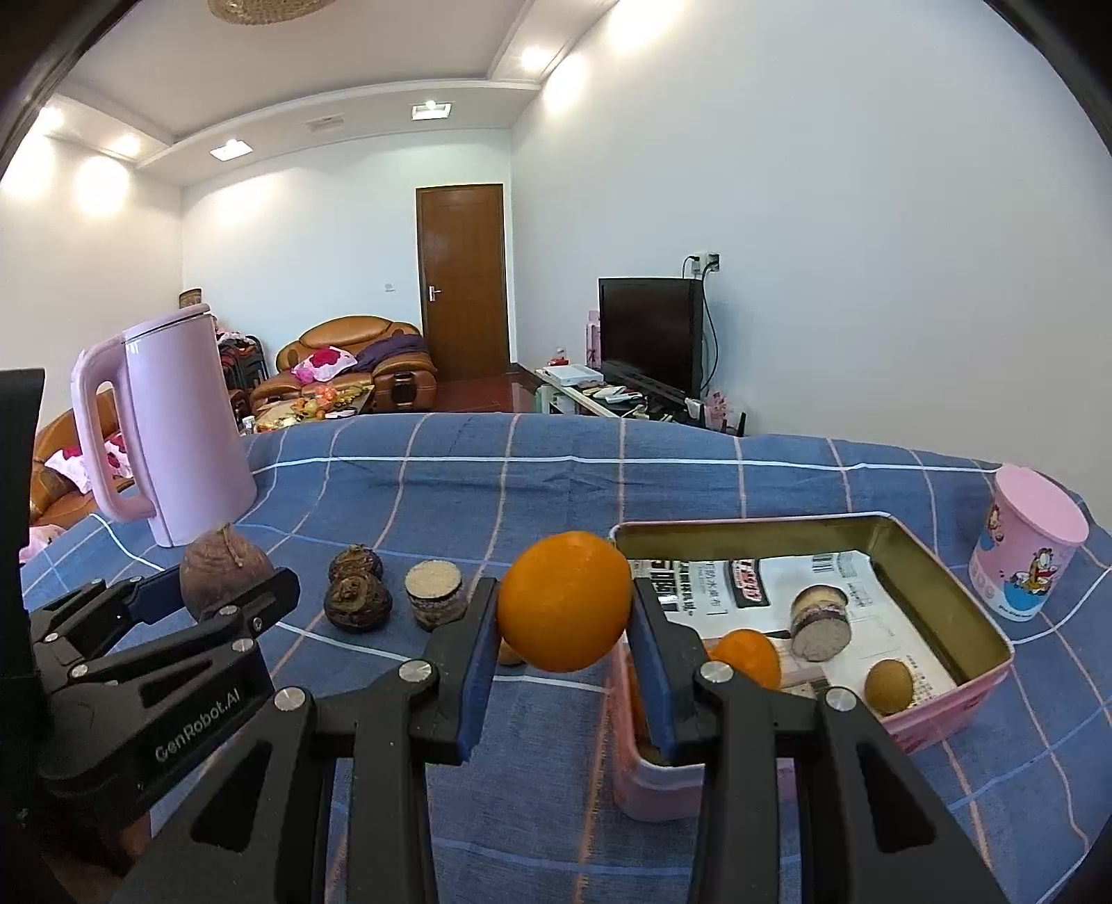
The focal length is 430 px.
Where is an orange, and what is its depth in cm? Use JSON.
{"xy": [565, 597], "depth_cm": 10.0}
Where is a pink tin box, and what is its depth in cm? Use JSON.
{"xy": [661, 795], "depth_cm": 11.1}
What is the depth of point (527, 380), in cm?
394.0
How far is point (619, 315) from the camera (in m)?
1.87
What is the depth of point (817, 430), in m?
1.14
